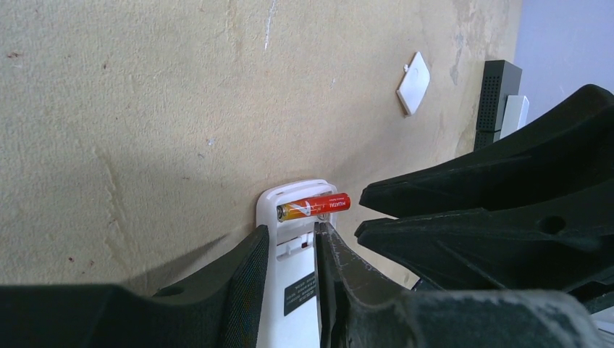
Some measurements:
Operator: Tell me the distance from the viewpoint to the red-orange battery. Roughly is fine.
Robot: Approximately 166mm.
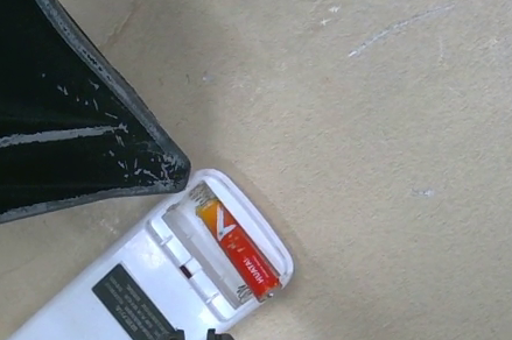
Operator: Tell me the distance from the viewpoint to the red-orange battery. Roughly is fine.
Robot: Approximately 181mm.
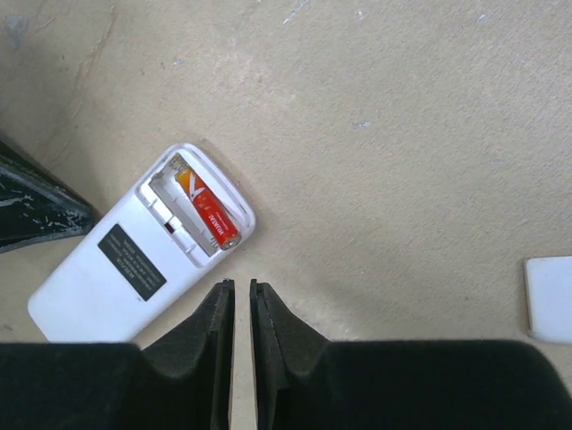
Operator: Tell me the distance from the viewpoint to the battery. Roughly is fine.
Robot: Approximately 175mm.
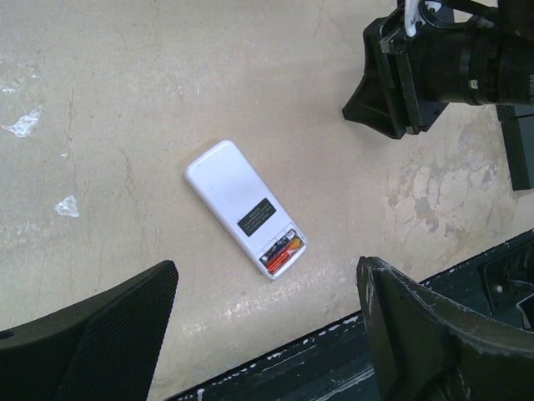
Operator: Tell me the distance from the viewpoint to the black label. Roughly is fine.
Robot: Approximately 334mm.
